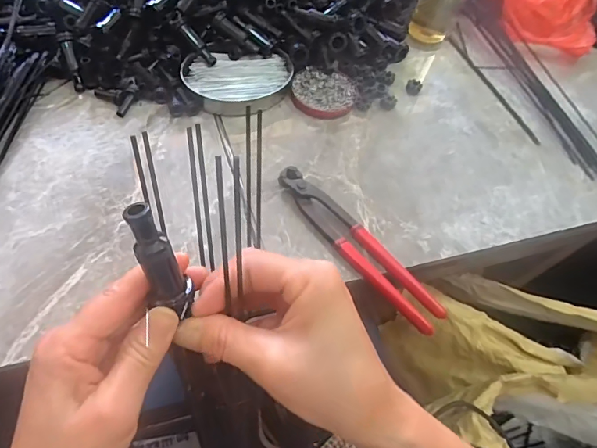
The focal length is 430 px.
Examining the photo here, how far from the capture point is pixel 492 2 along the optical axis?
2.084 feet

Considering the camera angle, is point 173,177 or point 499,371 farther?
point 499,371

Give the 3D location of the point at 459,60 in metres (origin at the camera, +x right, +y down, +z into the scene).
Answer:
(0.220, -0.230, 0.627)

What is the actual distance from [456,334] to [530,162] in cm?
22.3

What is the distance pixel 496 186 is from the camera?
510mm

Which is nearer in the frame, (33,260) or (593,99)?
(33,260)

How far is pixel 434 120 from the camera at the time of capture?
55.4cm

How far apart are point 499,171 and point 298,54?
0.271 metres

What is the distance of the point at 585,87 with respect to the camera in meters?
0.631

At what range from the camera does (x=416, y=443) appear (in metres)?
0.240

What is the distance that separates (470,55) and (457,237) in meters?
0.312

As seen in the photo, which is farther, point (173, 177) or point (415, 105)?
point (415, 105)

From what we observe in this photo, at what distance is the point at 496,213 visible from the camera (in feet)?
1.596

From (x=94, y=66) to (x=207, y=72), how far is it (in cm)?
13.3

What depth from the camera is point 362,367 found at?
0.239 metres

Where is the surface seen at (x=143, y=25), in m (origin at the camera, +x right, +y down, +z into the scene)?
(-0.192, -0.245, 0.500)

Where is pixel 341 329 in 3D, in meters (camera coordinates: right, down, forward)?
(0.021, 0.055, 0.237)

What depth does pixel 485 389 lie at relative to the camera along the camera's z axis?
0.529 m

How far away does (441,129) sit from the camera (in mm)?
545

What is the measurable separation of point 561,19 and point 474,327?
1.492 ft

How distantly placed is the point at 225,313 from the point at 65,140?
1.051 feet

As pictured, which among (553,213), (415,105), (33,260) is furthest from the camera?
(415,105)

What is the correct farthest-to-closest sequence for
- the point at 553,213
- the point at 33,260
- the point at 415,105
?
1. the point at 415,105
2. the point at 553,213
3. the point at 33,260
